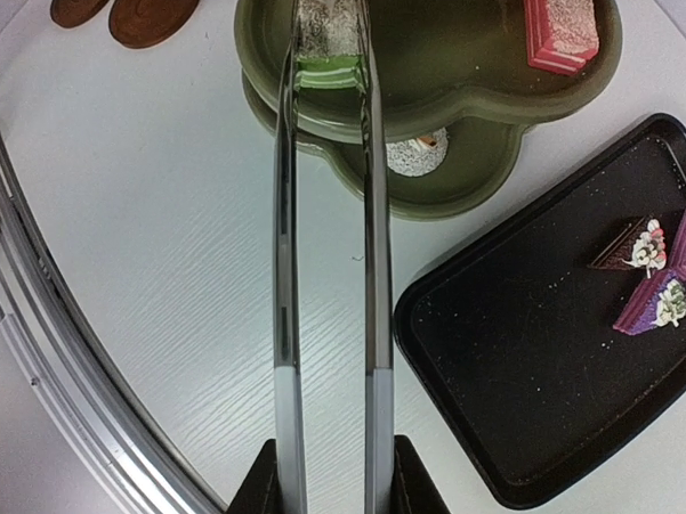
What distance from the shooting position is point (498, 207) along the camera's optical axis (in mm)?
302

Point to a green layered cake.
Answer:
[328,66]

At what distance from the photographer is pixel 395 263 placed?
0.309 m

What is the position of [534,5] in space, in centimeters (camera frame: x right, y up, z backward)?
(9.6, 12.6, -15.3)

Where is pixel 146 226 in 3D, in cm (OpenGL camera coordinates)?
(-17.9, 2.8, -32.7)

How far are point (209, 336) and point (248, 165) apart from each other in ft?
0.494

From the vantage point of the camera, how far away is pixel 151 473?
31.8 centimetres

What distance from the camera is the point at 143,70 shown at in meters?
0.329

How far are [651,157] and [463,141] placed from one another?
0.197 meters

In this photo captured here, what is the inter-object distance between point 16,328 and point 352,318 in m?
0.374

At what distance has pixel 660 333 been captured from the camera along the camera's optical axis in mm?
286

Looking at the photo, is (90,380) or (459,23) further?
(90,380)

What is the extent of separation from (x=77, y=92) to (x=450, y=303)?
0.437m

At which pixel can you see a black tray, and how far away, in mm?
(531, 372), 298 mm

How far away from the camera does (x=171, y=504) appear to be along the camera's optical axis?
0.316 m

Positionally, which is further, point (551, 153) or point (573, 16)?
point (551, 153)

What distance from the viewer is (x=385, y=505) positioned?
0.228 ft

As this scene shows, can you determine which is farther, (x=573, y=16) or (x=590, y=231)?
(x=590, y=231)

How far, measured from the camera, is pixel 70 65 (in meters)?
0.339
